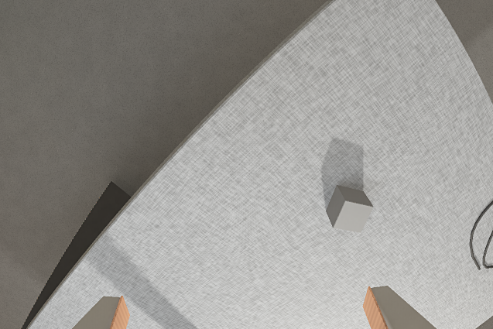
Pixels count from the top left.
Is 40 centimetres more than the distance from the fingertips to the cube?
yes
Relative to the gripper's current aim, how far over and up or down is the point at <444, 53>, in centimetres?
right: 24.6 centimetres, up: 8.2 centimetres
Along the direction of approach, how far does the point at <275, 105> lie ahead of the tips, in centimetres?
27.6 centimetres
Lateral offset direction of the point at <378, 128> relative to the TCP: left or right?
right
